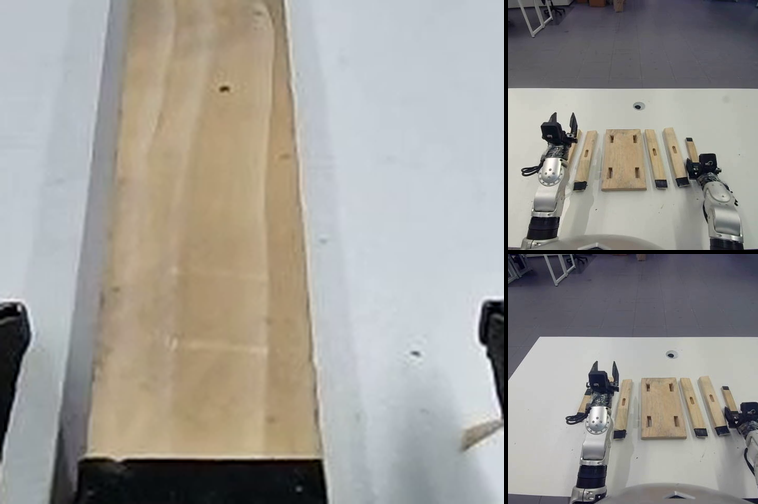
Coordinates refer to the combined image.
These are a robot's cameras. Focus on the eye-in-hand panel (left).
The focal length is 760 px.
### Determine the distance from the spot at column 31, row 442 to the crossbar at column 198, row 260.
about 34 millimeters

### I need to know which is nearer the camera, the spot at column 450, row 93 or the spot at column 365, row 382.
the spot at column 365, row 382

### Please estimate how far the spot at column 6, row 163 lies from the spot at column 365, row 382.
about 68 millimeters

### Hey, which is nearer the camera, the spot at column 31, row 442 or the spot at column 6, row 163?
the spot at column 31, row 442

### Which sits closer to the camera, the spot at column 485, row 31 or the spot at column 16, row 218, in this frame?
the spot at column 16, row 218

